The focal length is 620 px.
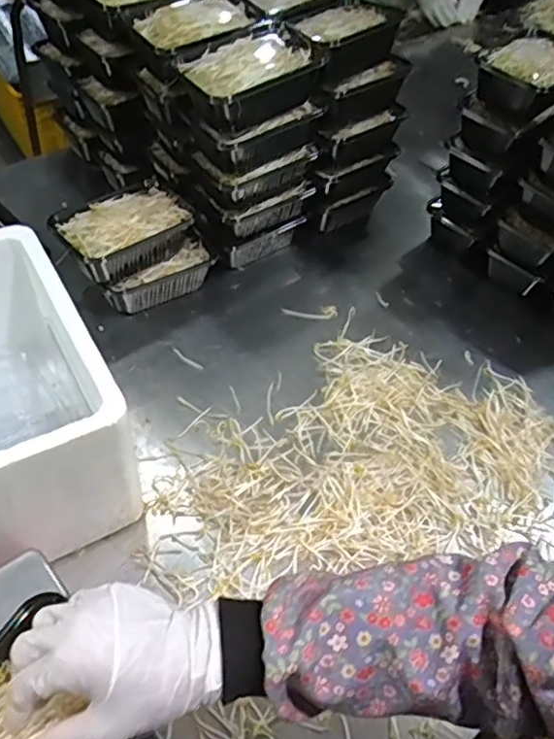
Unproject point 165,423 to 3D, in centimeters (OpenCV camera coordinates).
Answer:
(-14.3, 7.0, 79.6)

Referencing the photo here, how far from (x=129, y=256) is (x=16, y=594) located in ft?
1.50

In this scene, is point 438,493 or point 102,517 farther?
point 438,493

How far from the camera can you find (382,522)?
0.72 metres

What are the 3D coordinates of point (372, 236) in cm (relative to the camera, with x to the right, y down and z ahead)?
(17.5, -24.4, 113.6)

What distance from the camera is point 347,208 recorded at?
107.8 centimetres

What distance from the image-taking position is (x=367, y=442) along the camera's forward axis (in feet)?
2.64

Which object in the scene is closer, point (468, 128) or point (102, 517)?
point (102, 517)

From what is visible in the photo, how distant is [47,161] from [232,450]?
710 millimetres

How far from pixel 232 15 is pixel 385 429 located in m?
0.59

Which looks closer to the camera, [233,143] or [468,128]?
[233,143]

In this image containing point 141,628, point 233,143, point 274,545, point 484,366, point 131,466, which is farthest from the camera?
point 484,366

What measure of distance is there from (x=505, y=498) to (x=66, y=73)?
919 millimetres

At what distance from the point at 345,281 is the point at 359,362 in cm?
20.3

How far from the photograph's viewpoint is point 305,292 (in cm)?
101.4

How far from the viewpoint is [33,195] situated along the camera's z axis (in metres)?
1.08

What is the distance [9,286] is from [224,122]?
33.1 cm

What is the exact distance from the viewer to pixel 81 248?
80.6cm

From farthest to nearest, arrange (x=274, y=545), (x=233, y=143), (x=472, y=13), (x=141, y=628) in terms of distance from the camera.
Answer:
(x=472, y=13) → (x=233, y=143) → (x=274, y=545) → (x=141, y=628)

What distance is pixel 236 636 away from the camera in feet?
1.30

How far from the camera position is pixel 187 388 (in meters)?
0.83

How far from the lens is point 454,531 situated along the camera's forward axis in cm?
72.8

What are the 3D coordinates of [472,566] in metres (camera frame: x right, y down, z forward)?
(0.124, 0.124, 0.389)
